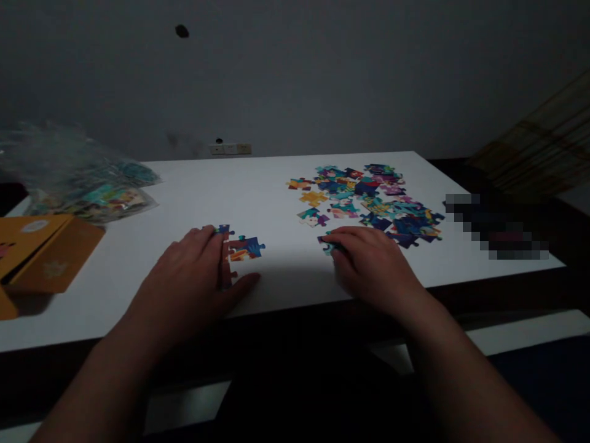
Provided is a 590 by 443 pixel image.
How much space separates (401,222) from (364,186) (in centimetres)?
13.1

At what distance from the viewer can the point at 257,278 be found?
0.253 m

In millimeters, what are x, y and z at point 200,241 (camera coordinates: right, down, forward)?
(-134, 38, 264)

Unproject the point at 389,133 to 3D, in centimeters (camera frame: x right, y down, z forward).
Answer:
(64.2, -78.7, 129.9)

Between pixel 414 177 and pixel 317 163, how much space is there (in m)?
0.232

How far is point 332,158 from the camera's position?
0.500 metres

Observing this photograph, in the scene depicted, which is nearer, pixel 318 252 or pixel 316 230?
pixel 318 252

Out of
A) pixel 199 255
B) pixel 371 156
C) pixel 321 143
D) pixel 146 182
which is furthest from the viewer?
pixel 321 143

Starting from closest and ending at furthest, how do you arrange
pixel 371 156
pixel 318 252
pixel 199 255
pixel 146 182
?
pixel 199 255 → pixel 318 252 → pixel 146 182 → pixel 371 156

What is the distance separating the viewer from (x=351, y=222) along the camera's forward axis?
34.9cm

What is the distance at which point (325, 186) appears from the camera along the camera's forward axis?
0.413 m

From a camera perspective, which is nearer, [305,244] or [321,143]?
[305,244]

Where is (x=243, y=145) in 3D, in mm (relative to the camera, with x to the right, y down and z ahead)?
(-326, -630, 1180)

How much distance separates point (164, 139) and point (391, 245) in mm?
1422

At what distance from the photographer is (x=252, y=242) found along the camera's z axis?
305 mm

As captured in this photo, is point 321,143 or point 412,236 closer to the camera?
point 412,236

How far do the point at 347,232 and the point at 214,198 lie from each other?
26.5cm

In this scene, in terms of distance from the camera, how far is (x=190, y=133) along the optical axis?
3.636 ft

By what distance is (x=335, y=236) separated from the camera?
28.3 cm

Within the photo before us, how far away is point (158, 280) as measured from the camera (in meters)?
0.212

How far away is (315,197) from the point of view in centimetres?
38.7

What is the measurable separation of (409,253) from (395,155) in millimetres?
387

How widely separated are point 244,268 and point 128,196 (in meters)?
0.261
